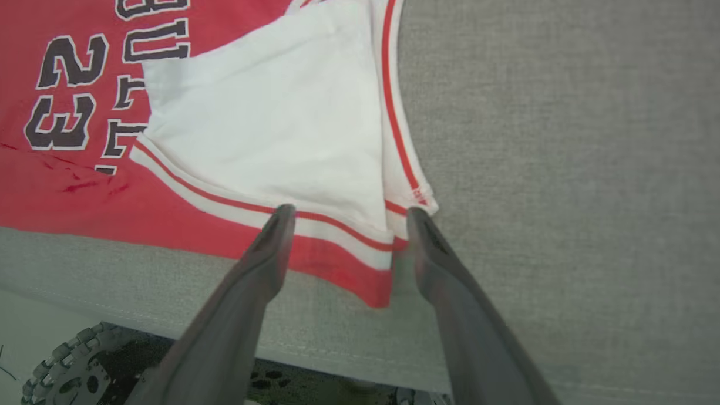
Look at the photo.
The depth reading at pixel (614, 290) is 0.118 m.
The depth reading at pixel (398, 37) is 0.142 m.
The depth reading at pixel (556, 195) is 0.124 m.
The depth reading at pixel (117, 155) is 0.174 m.
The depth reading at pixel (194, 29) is 0.165 m.
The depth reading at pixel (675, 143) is 0.117 m.
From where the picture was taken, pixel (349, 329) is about 0.144 m away.
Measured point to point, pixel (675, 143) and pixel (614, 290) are 0.067 m apart.
